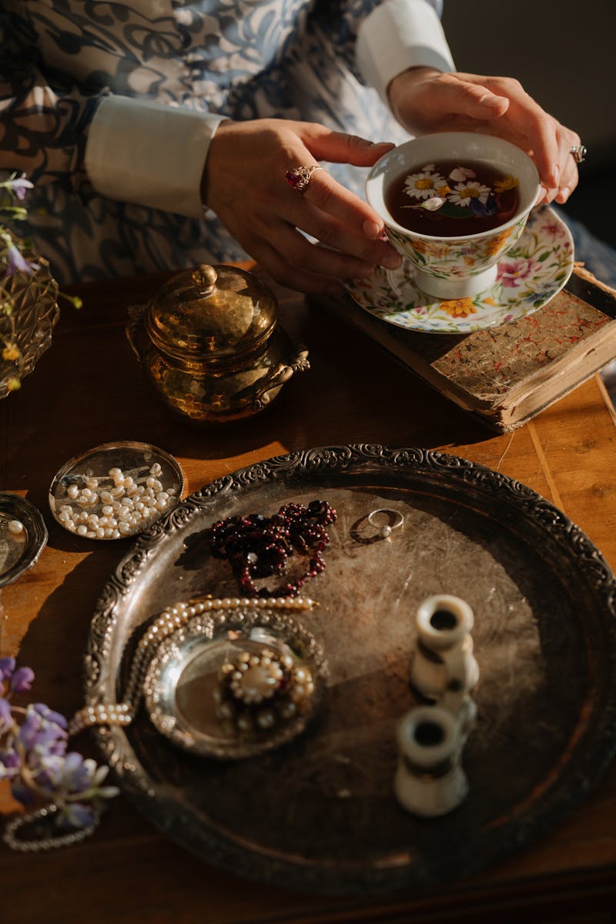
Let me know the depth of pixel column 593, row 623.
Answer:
65.1 centimeters.
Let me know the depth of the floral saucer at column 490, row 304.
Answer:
79.4 centimeters.
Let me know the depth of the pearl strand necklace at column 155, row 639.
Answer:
66.6 centimeters.
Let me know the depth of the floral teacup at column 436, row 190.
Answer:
77.9 centimeters.
